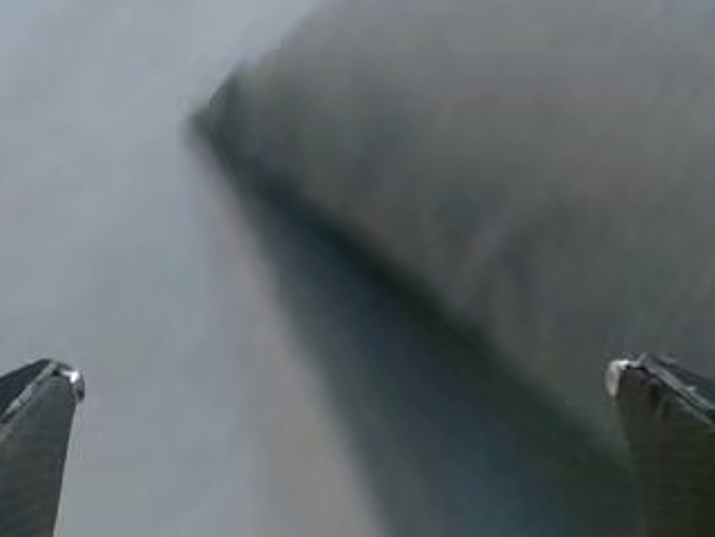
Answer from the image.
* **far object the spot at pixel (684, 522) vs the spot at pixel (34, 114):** the spot at pixel (34, 114)
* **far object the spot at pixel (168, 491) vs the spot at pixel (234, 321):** the spot at pixel (234, 321)
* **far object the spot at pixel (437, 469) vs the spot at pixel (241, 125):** the spot at pixel (241, 125)
